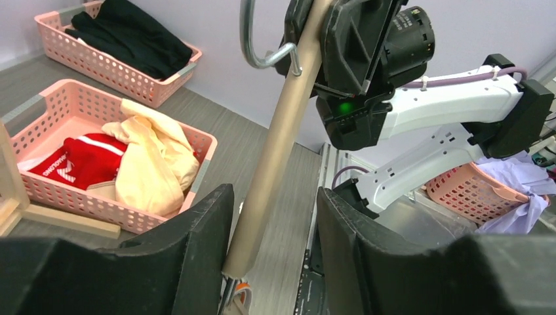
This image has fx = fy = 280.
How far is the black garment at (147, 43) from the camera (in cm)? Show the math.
Real size: about 24.8 cm
Endpoints: (97, 16), (186, 64)
Size in the image = sqrt((186 - 97)^2 + (64 - 16)^2) = 101 px
Depth = focal length * real size / size in the image = 280 * 24.8 / 101 = 68.8 cm
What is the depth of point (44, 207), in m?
0.429
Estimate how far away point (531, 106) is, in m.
0.347
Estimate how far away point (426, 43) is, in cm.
26.6
